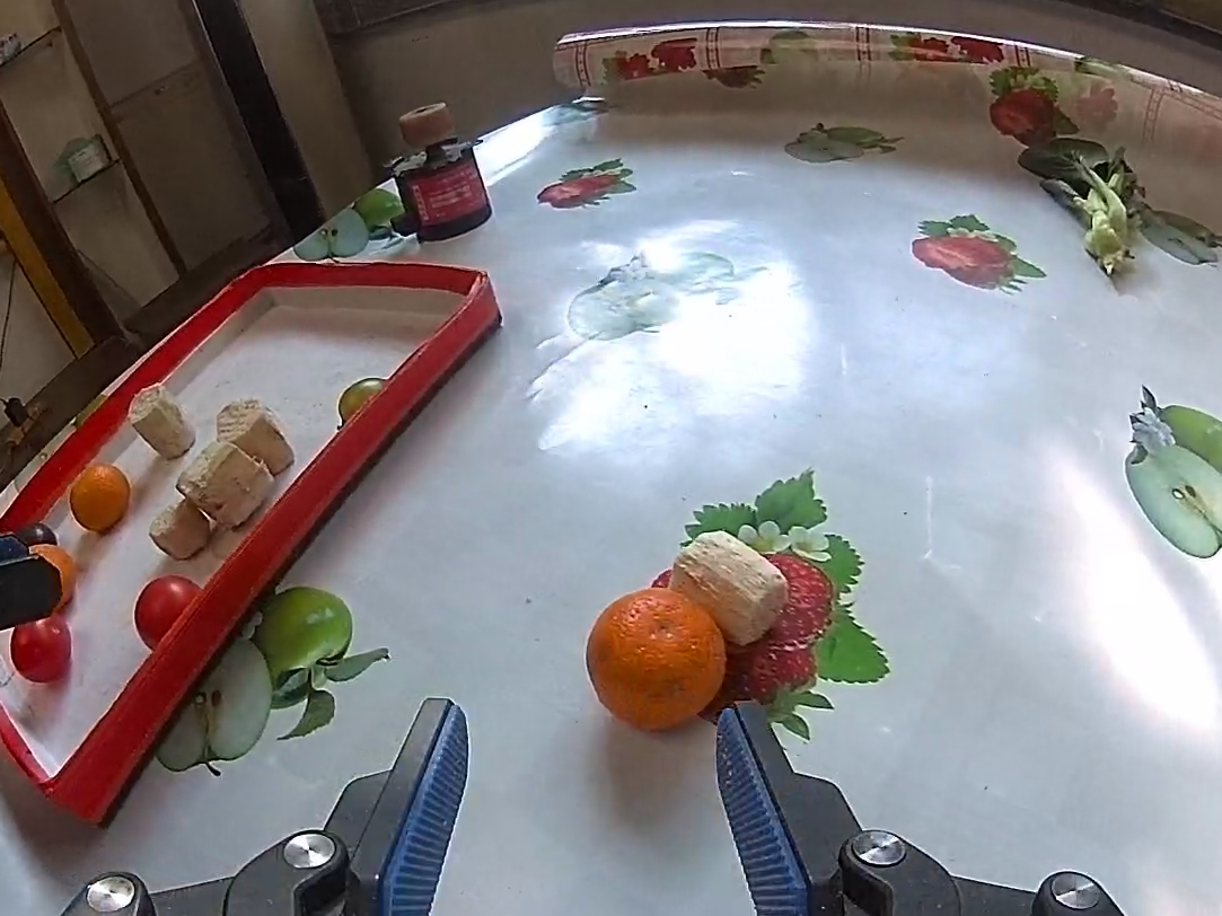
Query: How far apart are the orange @ <653, 645> and the rough beige chunk @ <158, 416> in real space, point to point? No need to be exact. Reply in plain English.
Result: Around 0.29 m.
Query: Can the hand, opened 0.07 m, get around the orange @ <653, 645>? Answer yes or no.
Result: yes
